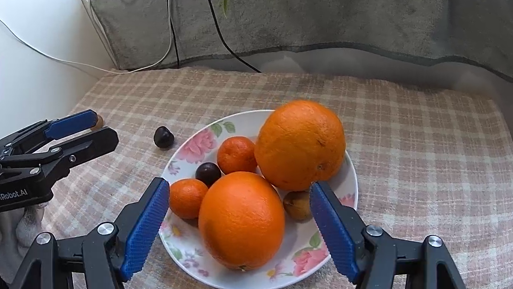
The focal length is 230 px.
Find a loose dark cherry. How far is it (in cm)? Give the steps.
Location: (164, 137)
Opposite edges: (155, 131), (171, 147)
Apparent span = √((171 − 155)² + (147 − 131)²) = 23 px
Real span ≈ 2.9 cm
Depth = focal length × real span / apparent span = 230 × 2.9 / 23 = 29.0 cm
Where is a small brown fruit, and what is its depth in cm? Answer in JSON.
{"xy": [296, 204], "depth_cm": 17.5}
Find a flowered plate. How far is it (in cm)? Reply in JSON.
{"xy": [305, 259], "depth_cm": 14.3}
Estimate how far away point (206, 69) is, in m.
0.41
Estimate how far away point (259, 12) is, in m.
0.31
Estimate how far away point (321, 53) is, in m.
0.33
